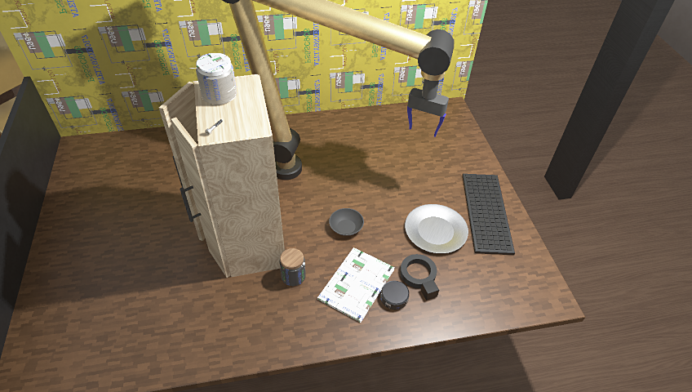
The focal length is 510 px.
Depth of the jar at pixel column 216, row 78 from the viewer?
123 cm
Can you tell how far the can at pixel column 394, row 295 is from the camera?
153 cm
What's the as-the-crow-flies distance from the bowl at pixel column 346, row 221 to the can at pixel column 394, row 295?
34 cm
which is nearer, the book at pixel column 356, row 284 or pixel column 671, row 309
The book at pixel column 356, row 284
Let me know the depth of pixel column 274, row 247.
154 cm
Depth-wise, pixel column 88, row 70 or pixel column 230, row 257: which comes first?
Pixel column 230, row 257
